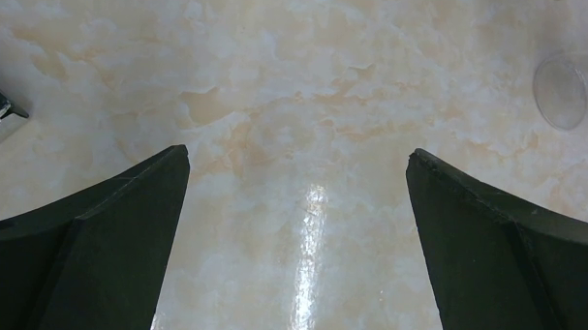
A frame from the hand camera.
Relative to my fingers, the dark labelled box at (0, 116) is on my left.
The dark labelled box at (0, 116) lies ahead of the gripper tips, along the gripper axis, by 5.5 centimetres.
